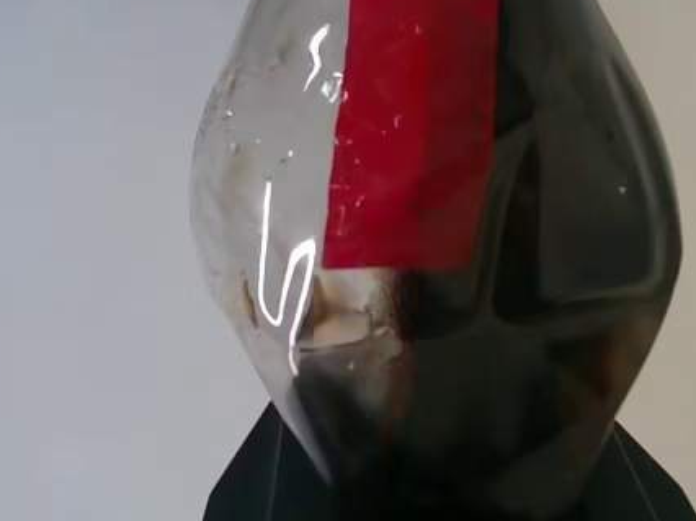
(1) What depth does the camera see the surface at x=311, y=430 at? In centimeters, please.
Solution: Approximately 6.5 centimeters.
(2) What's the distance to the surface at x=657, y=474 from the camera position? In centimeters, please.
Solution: The camera is 7.0 centimeters from the surface at x=657, y=474.
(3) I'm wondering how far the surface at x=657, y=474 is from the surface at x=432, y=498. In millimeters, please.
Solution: Just about 28 millimeters.
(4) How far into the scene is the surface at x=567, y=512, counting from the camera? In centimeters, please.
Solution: 6.8 centimeters from the camera.
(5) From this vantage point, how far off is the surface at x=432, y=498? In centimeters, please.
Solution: Somewhere near 6.3 centimeters.
